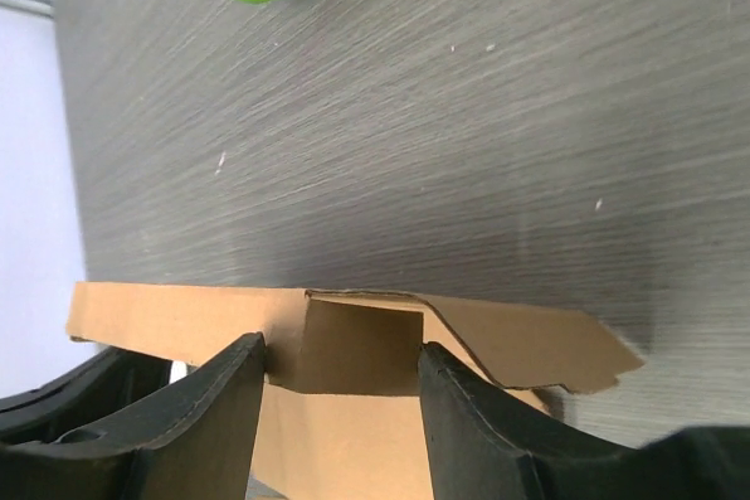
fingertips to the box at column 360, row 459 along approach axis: 0.038m
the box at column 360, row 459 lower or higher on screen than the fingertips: lower
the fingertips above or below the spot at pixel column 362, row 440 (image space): above
